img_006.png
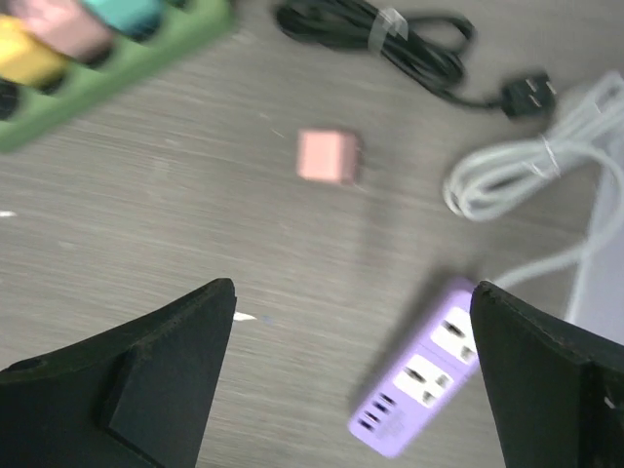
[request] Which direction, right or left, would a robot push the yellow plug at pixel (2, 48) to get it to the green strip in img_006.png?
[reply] right
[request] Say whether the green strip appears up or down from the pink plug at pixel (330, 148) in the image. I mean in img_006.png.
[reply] up
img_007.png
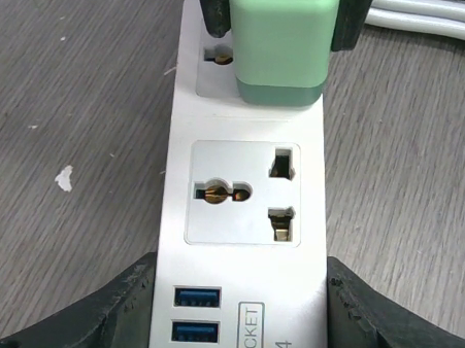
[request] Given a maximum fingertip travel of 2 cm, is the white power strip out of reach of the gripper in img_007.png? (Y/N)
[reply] Y.
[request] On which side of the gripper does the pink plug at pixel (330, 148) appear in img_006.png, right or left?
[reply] left
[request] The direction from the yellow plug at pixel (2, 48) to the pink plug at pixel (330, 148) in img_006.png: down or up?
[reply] down
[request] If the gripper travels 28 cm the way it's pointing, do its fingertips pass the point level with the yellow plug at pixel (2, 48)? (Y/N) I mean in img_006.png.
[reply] Y.
